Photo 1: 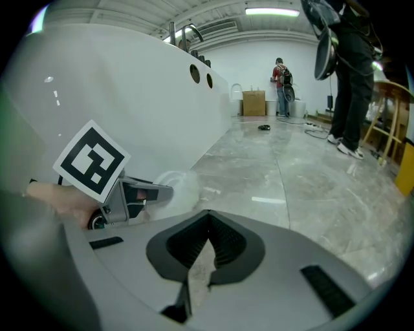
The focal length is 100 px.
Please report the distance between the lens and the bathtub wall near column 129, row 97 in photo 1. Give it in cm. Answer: roughly 17.9 centimeters
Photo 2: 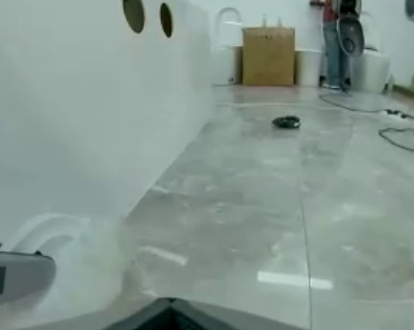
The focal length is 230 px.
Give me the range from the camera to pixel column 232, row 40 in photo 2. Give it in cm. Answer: roughly 293.7 centimeters
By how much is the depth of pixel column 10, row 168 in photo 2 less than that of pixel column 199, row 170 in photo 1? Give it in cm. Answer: 21.0 centimeters
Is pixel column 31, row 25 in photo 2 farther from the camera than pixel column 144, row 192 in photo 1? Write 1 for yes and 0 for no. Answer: 1
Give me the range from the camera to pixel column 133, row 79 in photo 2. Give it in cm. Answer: roughly 50.3 centimeters
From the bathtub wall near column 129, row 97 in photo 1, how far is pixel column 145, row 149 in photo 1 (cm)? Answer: roughly 14.5 centimeters
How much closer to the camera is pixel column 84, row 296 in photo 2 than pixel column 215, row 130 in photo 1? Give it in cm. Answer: 53.9 centimeters
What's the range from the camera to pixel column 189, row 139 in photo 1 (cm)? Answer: roughly 43.3 centimeters
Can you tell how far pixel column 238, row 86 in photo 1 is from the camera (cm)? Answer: roughly 239.5 centimeters
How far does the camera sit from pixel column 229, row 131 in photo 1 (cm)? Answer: roughly 98.9 centimeters
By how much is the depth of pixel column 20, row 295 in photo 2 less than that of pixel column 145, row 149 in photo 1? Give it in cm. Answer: 13.5 centimeters
